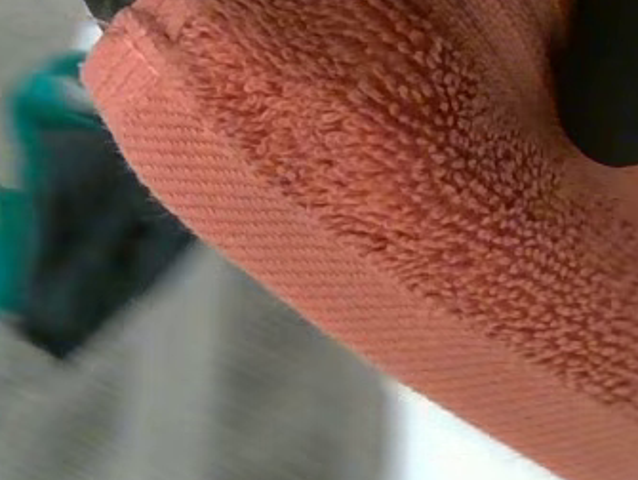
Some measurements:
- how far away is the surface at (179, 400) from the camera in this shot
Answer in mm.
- Somewhere near 294 millimetres.
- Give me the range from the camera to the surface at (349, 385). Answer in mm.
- Maybe 293 millimetres.
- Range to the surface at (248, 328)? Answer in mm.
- Maybe 307 millimetres.
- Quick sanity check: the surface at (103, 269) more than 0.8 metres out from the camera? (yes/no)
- No.
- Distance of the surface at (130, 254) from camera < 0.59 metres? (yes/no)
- Yes.
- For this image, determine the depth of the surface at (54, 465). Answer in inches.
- Close to 11.9 inches.
